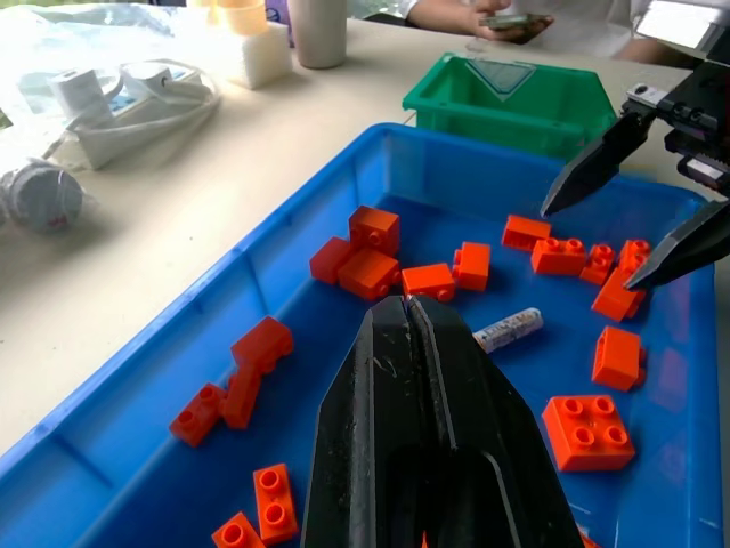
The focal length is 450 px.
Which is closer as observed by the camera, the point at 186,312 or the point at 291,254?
the point at 186,312

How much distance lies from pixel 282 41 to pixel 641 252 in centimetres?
45.6

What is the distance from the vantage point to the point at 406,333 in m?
0.075

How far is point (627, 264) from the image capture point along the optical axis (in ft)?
0.898

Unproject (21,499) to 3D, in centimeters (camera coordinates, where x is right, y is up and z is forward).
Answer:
(-12.6, -8.1, 16.5)

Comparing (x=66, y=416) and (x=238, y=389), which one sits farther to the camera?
(x=238, y=389)

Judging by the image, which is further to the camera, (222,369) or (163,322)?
(222,369)

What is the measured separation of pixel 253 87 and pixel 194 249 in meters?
0.282

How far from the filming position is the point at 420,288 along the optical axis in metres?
0.272

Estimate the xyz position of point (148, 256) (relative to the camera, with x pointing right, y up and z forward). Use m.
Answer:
(-0.156, 0.017, 0.327)

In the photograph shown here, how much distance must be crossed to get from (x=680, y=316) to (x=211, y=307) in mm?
225

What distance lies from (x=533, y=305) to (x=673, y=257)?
0.082m

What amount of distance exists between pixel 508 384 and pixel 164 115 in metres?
0.463

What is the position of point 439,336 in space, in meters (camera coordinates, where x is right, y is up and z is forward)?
(0.012, -0.009, 0.073)

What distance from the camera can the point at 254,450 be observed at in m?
0.220

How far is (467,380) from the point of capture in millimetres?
65

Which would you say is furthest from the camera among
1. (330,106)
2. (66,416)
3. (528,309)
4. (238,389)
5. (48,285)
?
(330,106)

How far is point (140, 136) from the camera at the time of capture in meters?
0.414

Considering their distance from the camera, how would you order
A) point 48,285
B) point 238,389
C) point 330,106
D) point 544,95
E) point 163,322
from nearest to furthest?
point 163,322 → point 238,389 → point 48,285 → point 544,95 → point 330,106

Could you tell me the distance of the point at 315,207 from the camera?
283 mm

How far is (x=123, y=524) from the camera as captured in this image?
7.72 inches

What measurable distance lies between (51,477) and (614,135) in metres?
0.308

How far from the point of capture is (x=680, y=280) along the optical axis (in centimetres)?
22.6
